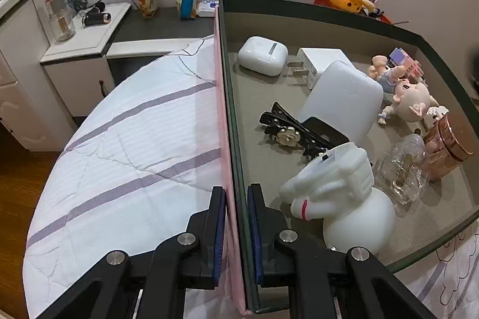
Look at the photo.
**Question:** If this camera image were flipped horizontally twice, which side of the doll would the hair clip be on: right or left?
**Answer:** Left

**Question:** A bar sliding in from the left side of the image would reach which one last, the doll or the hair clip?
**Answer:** The doll

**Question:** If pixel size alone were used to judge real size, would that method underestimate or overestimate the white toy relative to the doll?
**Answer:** Overestimate

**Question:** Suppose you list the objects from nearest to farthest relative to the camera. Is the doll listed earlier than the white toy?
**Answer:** No

